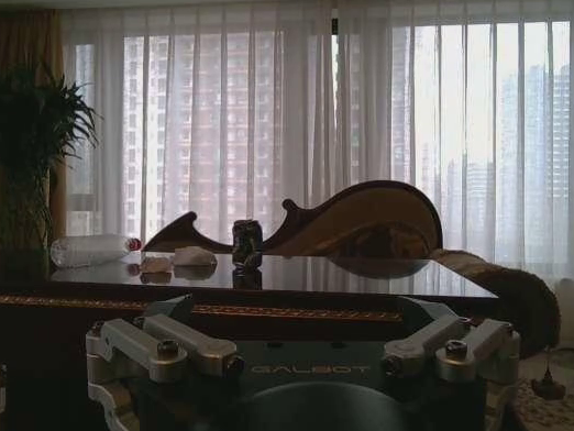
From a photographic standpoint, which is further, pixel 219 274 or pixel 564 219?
pixel 564 219

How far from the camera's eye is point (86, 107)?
95.38 inches

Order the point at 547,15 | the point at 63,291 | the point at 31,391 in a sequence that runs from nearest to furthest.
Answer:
the point at 63,291 < the point at 31,391 < the point at 547,15

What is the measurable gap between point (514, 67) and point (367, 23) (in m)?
0.993

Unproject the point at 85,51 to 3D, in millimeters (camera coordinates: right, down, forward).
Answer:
(-1476, -1205, 3057)

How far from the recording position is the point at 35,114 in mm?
2241

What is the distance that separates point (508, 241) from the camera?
109.88 inches

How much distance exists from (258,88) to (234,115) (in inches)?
9.88

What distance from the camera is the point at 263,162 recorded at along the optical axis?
2.933 m

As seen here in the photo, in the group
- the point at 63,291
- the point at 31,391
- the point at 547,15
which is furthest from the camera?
the point at 547,15

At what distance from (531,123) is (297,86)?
1540 millimetres

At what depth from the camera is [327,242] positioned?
6.917 ft

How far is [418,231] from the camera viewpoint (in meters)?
2.039

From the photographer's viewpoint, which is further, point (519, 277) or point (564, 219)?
point (564, 219)

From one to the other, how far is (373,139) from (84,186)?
6.863ft

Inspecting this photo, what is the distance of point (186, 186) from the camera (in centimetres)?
298.1

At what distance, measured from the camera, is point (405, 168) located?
2.868 m

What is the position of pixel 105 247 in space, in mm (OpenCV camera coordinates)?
(-393, 70, 919)

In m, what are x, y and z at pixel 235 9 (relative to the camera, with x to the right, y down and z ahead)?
(-0.355, -1.436, 2.933)

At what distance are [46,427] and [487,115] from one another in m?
2.847

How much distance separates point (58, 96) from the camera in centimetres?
228.3

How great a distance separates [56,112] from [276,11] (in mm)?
1581

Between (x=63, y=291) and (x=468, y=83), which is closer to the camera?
(x=63, y=291)
